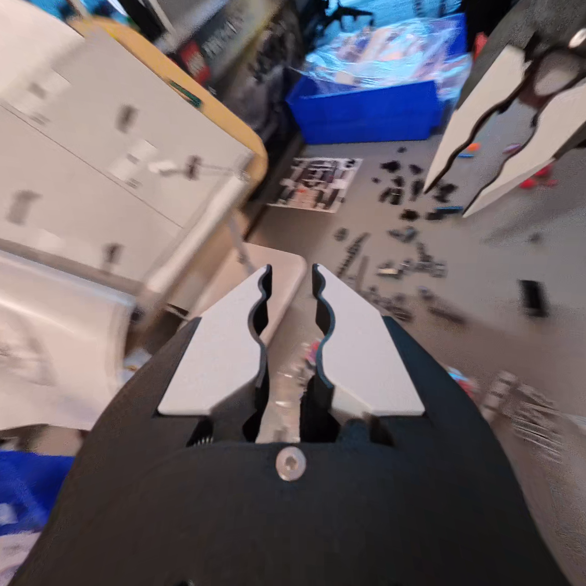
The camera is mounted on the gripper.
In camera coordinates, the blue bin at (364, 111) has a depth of 0.462 metres.
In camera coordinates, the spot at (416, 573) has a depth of 0.037 metres.
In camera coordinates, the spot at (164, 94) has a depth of 0.277 metres.
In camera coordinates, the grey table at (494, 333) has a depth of 0.283 metres.
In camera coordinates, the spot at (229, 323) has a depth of 0.090 metres.
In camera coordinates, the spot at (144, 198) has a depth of 0.253 metres.
